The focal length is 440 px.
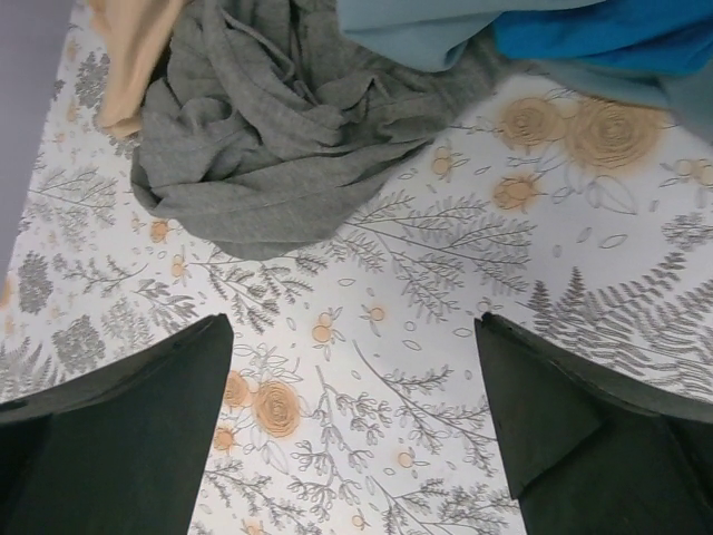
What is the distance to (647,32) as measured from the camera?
16.9 centimetres

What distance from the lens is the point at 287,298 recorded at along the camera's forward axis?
30.0cm

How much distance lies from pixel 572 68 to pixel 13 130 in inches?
19.98

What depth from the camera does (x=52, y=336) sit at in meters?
0.410

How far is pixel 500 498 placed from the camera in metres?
0.239

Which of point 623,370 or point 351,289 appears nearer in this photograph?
point 623,370

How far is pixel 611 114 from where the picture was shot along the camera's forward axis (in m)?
0.219

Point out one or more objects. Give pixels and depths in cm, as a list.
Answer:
- bright blue cloth (603, 33): 17.6 cm
- flowered bench (467, 289): 24.8 cm
- blue-grey cloth (445, 39): 18.8 cm

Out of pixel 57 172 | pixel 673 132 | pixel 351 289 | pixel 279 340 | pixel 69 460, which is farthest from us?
pixel 57 172

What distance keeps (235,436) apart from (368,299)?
147 mm

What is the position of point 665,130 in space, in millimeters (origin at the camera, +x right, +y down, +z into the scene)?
(150, -69, 209)

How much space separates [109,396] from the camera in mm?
79

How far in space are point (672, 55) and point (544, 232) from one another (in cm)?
9.2

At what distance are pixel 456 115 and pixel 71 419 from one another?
240 millimetres

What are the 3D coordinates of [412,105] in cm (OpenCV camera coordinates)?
(2.8, -8.7, 22.4)

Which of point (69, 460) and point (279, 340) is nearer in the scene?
point (69, 460)

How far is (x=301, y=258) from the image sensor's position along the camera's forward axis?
295 millimetres

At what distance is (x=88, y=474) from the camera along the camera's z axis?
0.070 meters
